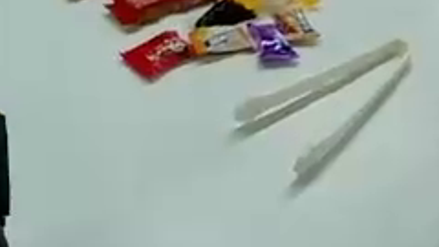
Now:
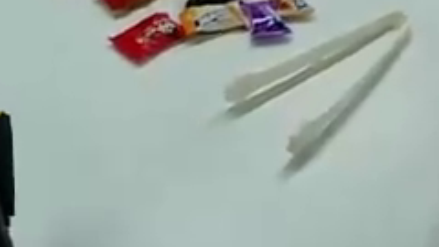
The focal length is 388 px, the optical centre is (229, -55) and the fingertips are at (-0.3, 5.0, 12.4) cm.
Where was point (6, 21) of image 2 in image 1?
[13, 29]
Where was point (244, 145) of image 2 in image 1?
[250, 164]
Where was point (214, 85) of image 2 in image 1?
[224, 105]
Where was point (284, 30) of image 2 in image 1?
[291, 54]
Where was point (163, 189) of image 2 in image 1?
[171, 204]
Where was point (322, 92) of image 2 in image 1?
[326, 116]
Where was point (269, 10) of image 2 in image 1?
[277, 33]
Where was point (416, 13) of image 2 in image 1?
[416, 42]
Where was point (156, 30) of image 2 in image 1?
[167, 48]
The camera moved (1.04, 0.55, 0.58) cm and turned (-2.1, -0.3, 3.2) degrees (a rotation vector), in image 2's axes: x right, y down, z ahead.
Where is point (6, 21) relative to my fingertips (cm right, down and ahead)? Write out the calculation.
In image 1: (13, 29)
Lens distortion: too large to triangulate
Depth ≈ 25.1 cm
Right of the camera ≈ -16.7 cm
Down from the camera ≈ 5.6 cm
Offset = (right, down, depth) - fingertips = (-16.7, 5.6, 25.1) - (-0.3, 5.0, 12.4) = (-16.4, 0.6, 12.7) cm
Between the fingers? no
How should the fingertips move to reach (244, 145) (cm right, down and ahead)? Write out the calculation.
In image 1: (250, 164)
Lens distortion: too large to triangulate
Depth ≈ 16.6 cm
Right of the camera ≈ 0.7 cm
Down from the camera ≈ 9.4 cm
Offset = (right, down, depth) - fingertips = (0.7, 9.4, 16.6) - (-0.3, 5.0, 12.4) = (1.0, 4.4, 4.2) cm
Between the fingers? no
